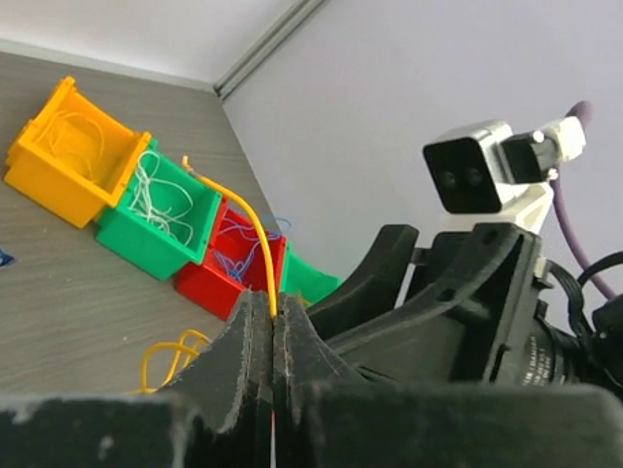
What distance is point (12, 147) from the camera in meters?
0.56

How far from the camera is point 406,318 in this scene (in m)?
0.20

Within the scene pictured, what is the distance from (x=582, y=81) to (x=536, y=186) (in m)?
0.54

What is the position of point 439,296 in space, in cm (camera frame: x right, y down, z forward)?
(5.0, 2.4, 21.3)

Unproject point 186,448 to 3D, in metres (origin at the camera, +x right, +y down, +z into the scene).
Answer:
(-0.008, 0.014, 0.033)

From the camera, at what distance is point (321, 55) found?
0.93 meters

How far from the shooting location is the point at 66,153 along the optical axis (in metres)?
0.67

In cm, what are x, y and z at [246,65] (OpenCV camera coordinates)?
(-12.3, -31.6, 100.5)

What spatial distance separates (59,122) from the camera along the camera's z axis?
0.68 meters

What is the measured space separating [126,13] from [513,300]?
0.74 meters

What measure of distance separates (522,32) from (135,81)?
57.8cm

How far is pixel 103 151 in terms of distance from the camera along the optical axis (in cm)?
71.2

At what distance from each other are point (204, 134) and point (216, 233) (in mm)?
252

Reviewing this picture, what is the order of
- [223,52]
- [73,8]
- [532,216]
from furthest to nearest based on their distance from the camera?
1. [223,52]
2. [73,8]
3. [532,216]

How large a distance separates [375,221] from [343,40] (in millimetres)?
308

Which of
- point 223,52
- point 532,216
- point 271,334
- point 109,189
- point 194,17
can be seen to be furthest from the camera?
point 223,52

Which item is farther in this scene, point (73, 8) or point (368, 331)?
point (73, 8)

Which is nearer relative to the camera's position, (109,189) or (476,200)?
(476,200)

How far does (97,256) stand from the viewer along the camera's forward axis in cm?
63.0

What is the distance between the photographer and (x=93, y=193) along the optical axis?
22.82 inches

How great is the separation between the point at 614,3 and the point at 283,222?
581 millimetres

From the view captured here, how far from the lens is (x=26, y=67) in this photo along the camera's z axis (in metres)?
0.69

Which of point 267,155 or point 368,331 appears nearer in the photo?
point 368,331
